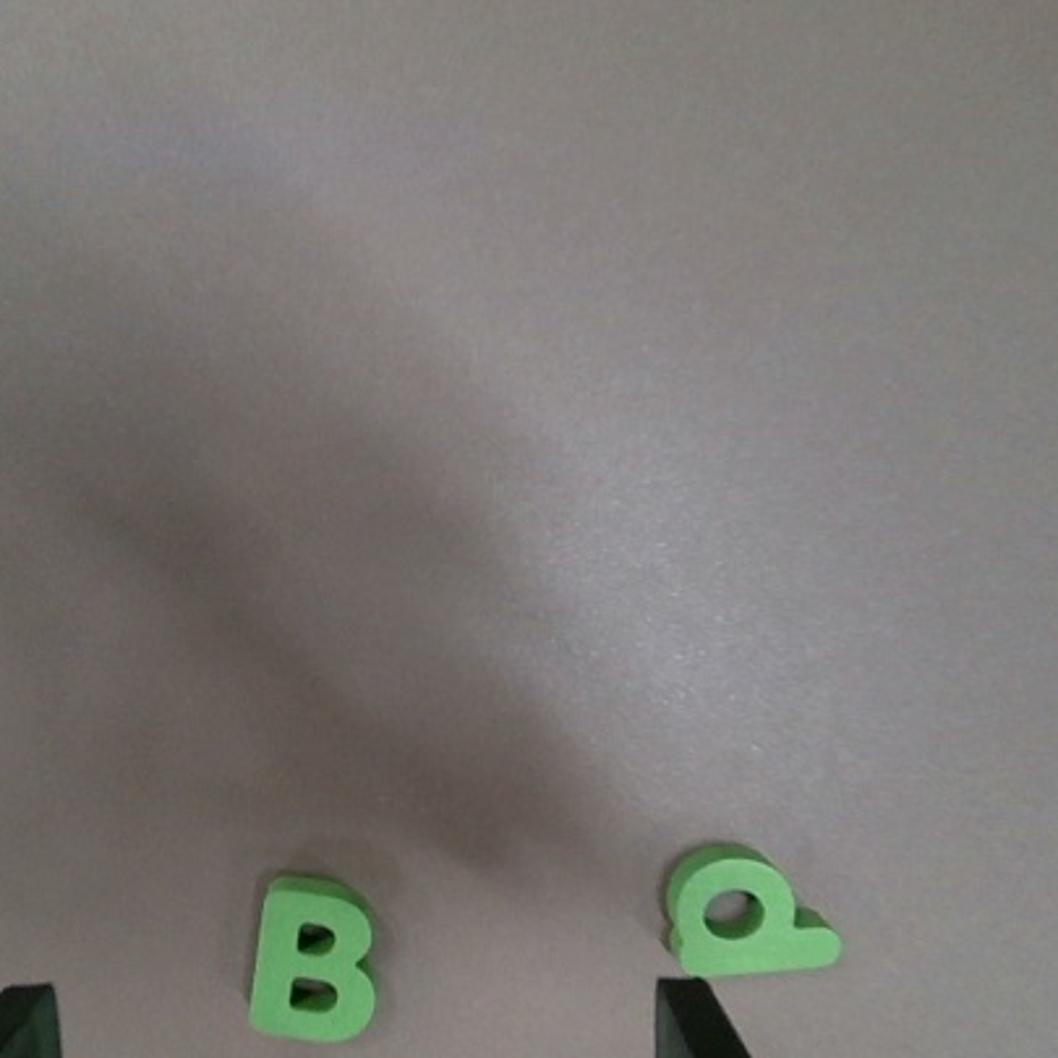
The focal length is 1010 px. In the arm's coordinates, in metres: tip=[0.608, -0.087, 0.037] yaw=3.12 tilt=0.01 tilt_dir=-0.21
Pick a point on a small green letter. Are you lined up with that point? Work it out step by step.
Small green letter: pixel (312, 991)
Where the gripper would land: (372, 906)
Error right in the picture ~ -0.014 m
Error up in the picture ~ -0.020 m
Picture right, in the arm's axes = (cos(yaw), sin(yaw)) = (cos(3.12), sin(3.12)) = (-1.000, 0.022)
Picture up, in the arm's axes = (-sin(yaw), cos(yaw)) = (-0.022, -1.000)
Move = error right * picture right + error up * picture up = -0.014 * (-1.000, 0.022) + (-0.020) * (-0.022, -1.000) = (0.014, 0.020) m
Goal = tip + move = (0.608, -0.087) + (0.014, 0.020) = (0.622, -0.067) m
Distance to move = sqrt(0.014**2 + 0.020**2) = 0.024 m
Lined up (within 0.02 m)? 0.024 >= 0.02, so no
